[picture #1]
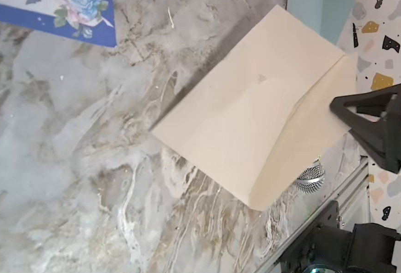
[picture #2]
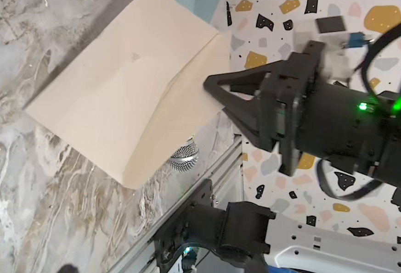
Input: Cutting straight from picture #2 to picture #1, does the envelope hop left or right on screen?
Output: right
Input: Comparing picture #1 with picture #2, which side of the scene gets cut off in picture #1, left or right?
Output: right
